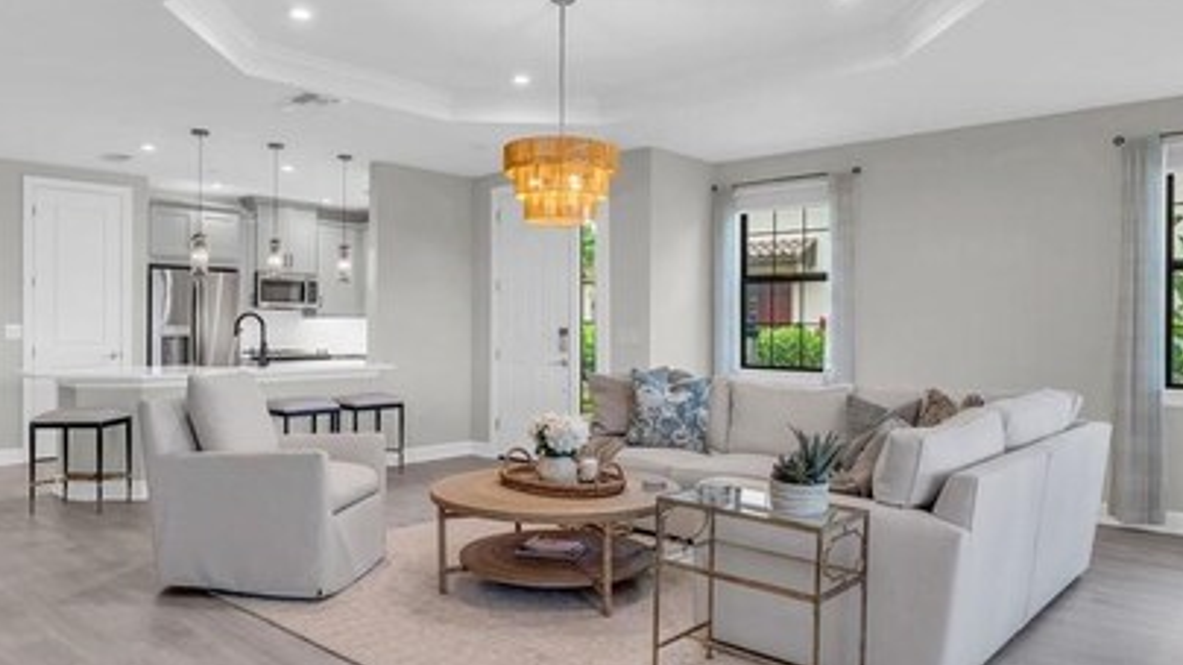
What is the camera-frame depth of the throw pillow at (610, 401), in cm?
547.7
